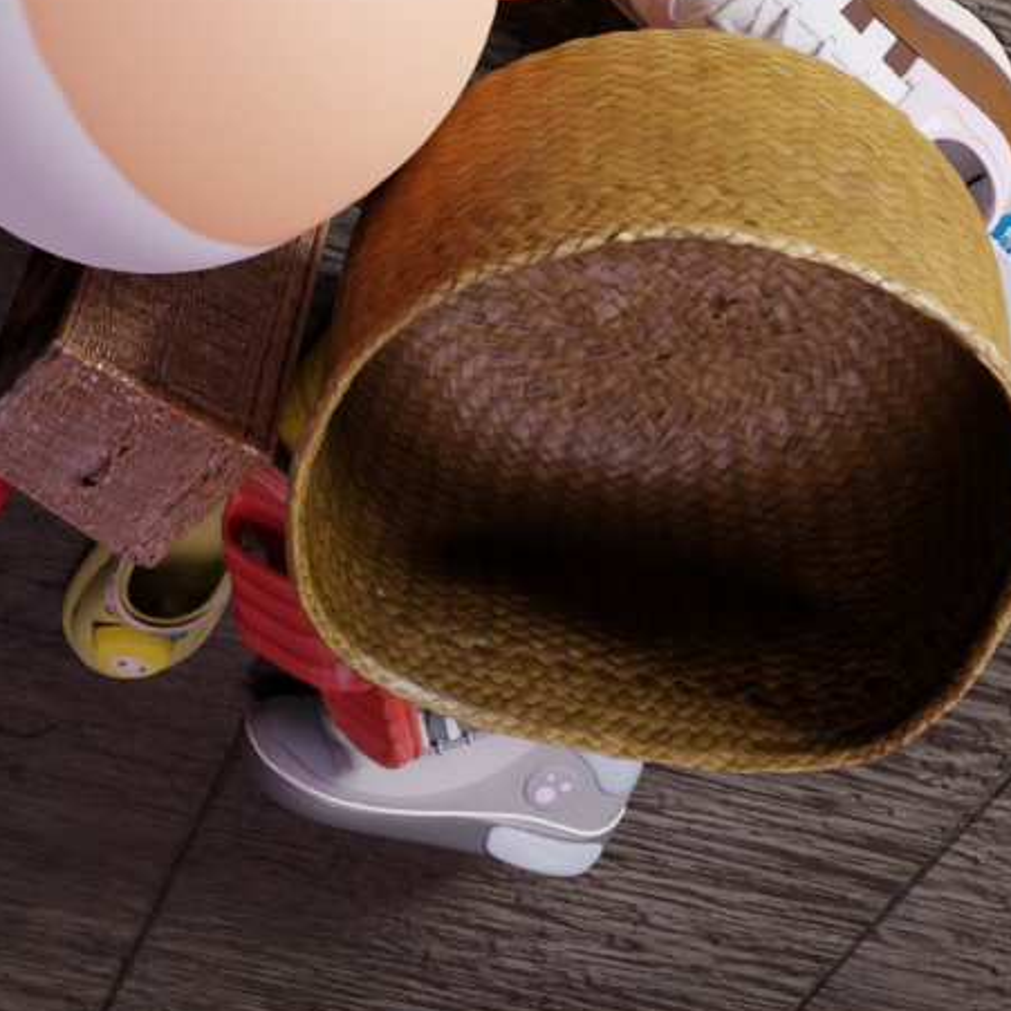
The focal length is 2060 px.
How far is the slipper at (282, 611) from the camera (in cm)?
115.6
